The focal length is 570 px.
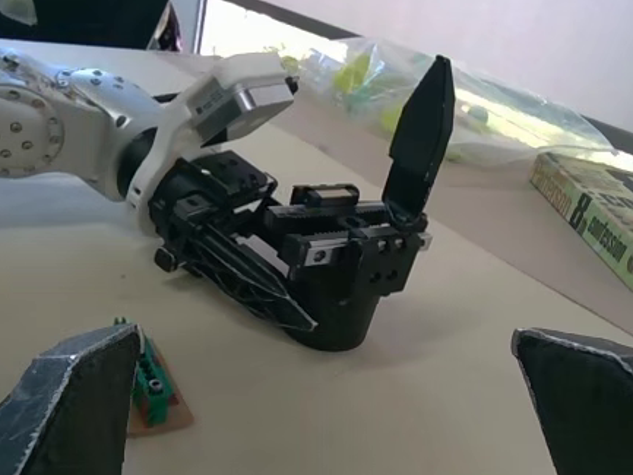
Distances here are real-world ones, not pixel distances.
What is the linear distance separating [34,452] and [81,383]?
1.3cm

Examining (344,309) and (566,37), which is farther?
(566,37)

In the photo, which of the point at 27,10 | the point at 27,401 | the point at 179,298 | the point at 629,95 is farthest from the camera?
the point at 27,10

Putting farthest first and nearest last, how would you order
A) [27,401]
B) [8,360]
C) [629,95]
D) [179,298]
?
[629,95] → [179,298] → [8,360] → [27,401]

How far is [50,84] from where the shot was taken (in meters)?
0.304

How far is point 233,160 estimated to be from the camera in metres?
0.317

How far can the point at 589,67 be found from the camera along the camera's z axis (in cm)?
95.2

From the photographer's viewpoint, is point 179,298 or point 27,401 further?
point 179,298

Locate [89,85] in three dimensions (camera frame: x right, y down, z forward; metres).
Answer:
(-0.126, -0.084, 0.321)

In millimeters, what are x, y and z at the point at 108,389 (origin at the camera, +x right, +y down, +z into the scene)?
(-30, 22, 82)

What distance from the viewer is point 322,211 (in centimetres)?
28.0

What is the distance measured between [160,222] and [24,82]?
100 mm

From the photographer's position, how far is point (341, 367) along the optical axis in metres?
0.270

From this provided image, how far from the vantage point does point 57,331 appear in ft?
0.804

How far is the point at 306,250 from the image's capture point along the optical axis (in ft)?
0.819

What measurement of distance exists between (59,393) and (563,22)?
106.7 centimetres

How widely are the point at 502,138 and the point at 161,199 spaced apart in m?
0.492

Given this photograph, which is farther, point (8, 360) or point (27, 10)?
point (27, 10)

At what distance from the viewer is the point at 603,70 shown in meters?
0.942

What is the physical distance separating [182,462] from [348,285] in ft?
0.350

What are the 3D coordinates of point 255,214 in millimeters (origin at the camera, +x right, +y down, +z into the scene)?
(-32, -12, 305)

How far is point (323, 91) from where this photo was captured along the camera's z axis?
75.3 centimetres

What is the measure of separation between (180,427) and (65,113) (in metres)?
0.186
